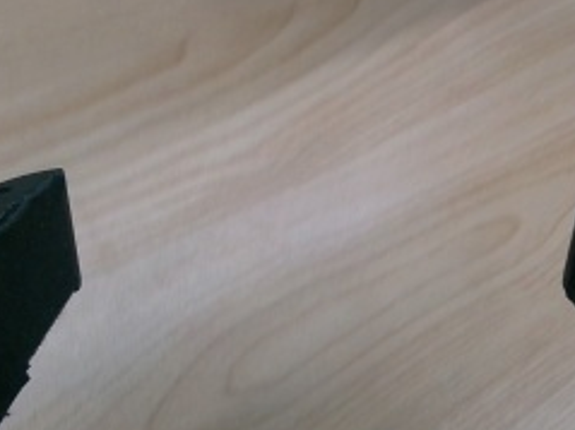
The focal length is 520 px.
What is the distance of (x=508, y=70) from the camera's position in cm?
21.2

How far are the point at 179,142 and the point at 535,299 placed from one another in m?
0.123

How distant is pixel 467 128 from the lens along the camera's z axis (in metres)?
0.192

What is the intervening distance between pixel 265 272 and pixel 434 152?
0.076 metres

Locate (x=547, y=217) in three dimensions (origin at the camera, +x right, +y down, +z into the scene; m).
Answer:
(0.086, 0.001, 0.172)

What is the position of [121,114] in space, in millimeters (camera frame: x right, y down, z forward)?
(-58, -36, 182)

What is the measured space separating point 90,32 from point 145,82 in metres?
0.037

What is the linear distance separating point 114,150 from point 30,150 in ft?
0.090

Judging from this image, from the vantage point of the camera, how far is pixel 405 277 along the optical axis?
6.15 inches

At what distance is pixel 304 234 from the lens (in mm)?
161

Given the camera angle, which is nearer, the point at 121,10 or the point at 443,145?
the point at 443,145

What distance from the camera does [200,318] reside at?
0.144 m

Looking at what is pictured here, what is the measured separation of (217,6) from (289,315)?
0.141 metres

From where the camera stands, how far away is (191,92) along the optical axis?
0.624 ft

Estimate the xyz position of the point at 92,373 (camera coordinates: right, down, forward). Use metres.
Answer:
(-0.050, 0.041, 0.134)

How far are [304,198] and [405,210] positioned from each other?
0.033 meters

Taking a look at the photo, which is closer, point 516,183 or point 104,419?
point 104,419

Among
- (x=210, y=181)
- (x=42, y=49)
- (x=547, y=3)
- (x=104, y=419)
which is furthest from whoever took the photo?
(x=547, y=3)

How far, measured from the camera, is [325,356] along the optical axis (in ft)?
0.463

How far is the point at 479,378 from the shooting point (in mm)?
141

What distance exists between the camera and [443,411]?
136 millimetres

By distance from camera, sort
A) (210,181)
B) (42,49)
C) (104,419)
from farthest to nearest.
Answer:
(42,49), (210,181), (104,419)

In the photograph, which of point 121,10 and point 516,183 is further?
point 121,10
